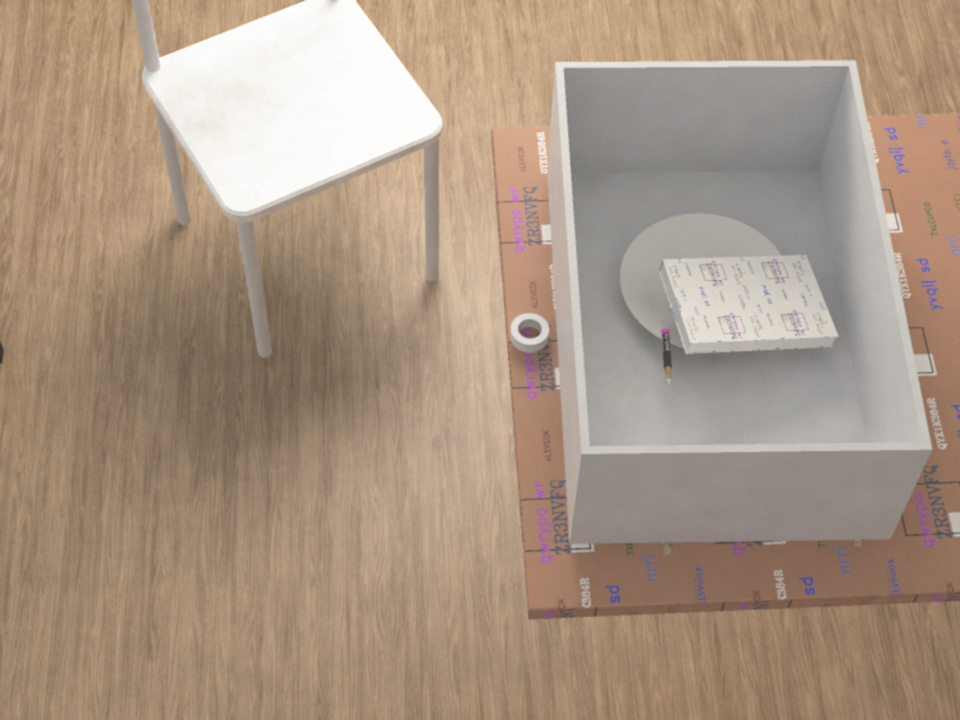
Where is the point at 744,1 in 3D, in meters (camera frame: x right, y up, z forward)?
(0.610, 0.827, 3.962)

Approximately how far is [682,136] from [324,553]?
116.8 cm

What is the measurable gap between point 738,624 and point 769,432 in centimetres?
96.5

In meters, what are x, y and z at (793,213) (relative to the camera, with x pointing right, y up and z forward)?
(0.441, 0.206, 2.415)

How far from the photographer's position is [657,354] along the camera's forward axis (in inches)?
89.75

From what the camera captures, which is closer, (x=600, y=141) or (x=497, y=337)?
(x=600, y=141)

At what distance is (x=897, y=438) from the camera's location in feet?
6.76

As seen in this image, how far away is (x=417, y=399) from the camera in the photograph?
3348mm

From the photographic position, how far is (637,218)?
2.41 m

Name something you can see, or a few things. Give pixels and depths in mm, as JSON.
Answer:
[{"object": "pencil", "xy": [666, 352], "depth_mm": 2233}]

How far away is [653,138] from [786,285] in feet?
0.94

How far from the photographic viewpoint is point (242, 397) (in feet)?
10.97

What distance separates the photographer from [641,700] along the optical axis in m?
3.01

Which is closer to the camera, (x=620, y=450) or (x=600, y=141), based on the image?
(x=620, y=450)

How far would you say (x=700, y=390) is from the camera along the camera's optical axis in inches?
88.57

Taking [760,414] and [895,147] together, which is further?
[895,147]

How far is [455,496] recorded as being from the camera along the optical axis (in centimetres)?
323.1

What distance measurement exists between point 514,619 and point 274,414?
24.76 inches
